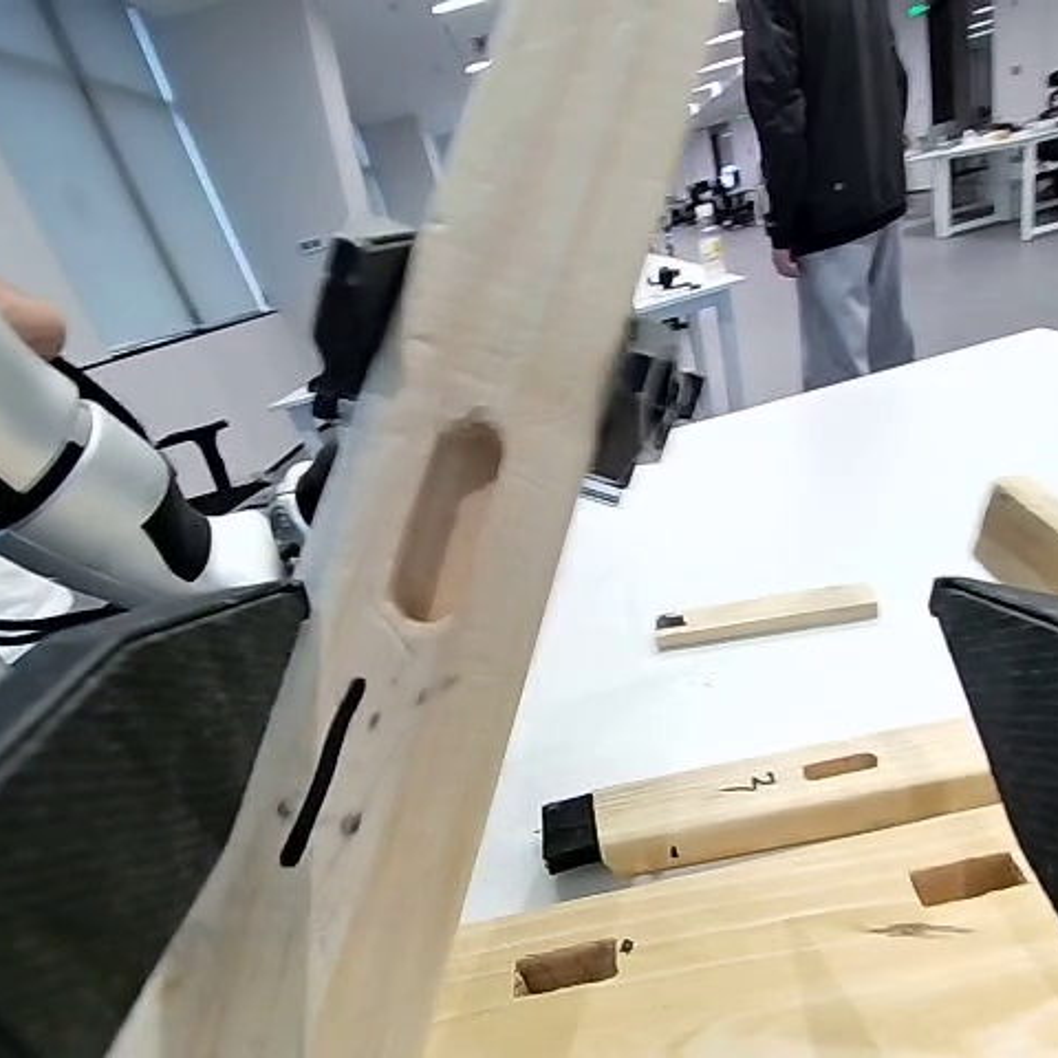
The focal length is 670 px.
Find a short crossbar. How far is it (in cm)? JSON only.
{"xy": [765, 620], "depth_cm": 40.6}
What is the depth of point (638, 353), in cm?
12.1
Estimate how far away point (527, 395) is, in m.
0.109
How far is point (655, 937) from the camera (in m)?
0.227
